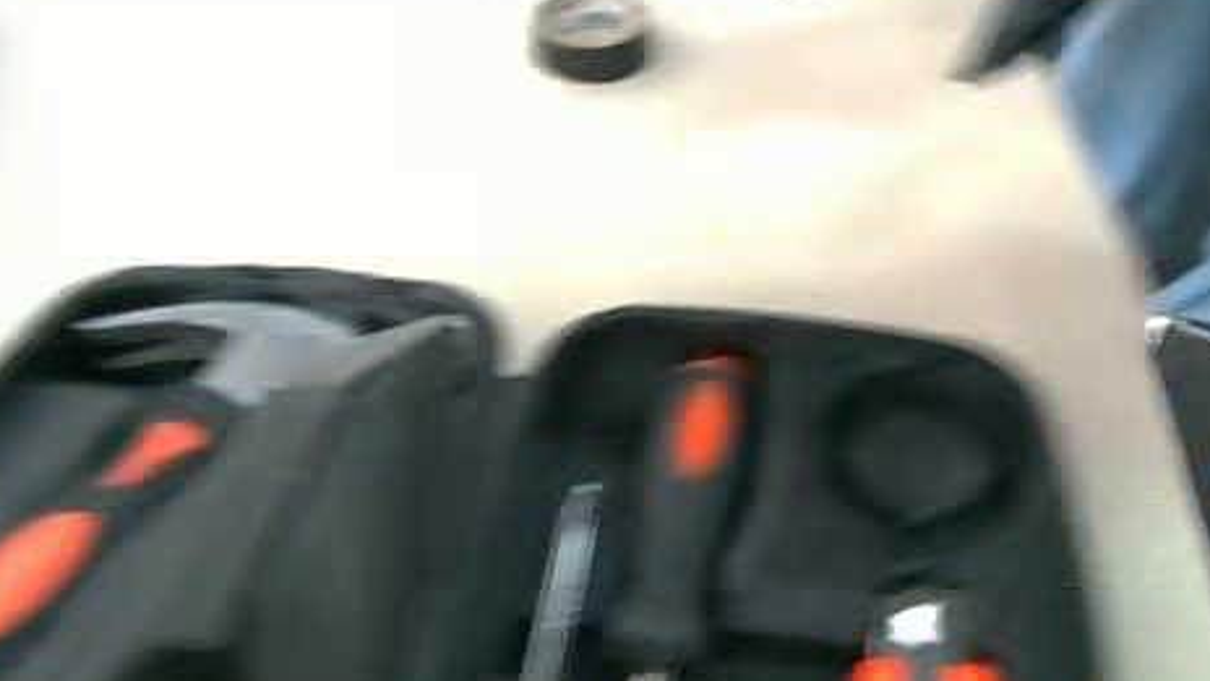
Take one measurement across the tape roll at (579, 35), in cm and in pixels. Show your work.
Real size ≈ 4.8 cm
Edge pixels: (530, 35), (645, 35)
Size in the image = 645 - 530 = 115 px
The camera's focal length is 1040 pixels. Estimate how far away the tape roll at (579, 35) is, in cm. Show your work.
Distance = focal length * real size / size in the image = 1040 * 4.8 / 115 = 43.4 cm
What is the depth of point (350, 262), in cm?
35.5
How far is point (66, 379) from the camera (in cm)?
28.4
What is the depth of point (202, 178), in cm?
38.6
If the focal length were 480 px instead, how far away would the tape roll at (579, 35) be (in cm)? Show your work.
Distance = focal length * real size / size in the image = 480 * 4.8 / 115 = 20.0 cm
